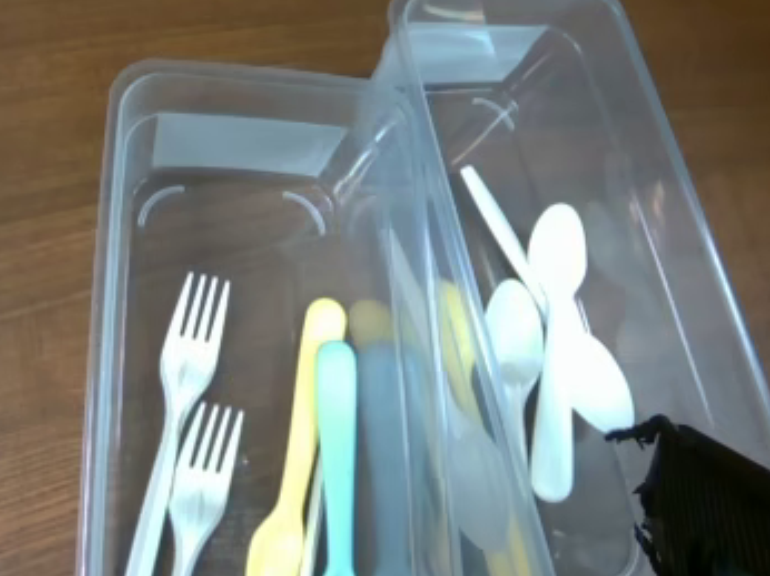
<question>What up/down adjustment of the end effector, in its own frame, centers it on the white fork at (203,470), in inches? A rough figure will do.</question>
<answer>Down by 7 in.</answer>
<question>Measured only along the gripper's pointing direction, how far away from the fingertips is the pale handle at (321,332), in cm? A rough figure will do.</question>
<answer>23 cm.</answer>
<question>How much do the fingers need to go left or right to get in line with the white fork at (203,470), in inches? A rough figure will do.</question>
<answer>Left by 2 in.</answer>
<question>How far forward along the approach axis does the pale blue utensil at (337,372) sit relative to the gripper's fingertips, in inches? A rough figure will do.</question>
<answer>8 in.</answer>
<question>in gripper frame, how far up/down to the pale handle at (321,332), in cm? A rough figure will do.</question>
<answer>Down by 15 cm.</answer>
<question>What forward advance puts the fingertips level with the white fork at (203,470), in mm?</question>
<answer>177 mm.</answer>
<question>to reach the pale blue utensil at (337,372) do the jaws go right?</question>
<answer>Yep.</answer>
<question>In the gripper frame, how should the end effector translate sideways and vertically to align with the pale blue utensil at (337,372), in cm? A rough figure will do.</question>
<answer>Right by 1 cm and down by 16 cm.</answer>
